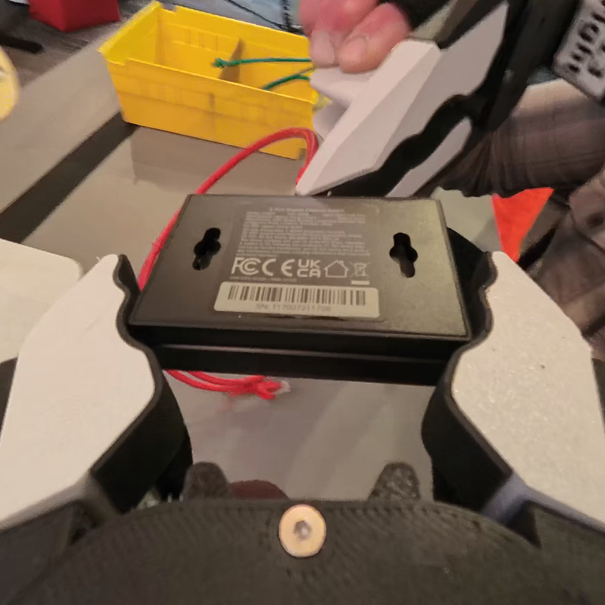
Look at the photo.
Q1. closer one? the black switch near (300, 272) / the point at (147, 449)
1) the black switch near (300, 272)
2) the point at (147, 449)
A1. 2

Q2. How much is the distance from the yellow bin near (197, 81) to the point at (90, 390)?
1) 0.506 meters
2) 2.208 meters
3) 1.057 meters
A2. 1

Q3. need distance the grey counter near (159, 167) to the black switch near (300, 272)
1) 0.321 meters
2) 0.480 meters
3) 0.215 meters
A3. 2

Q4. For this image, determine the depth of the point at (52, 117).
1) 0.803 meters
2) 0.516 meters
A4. 2

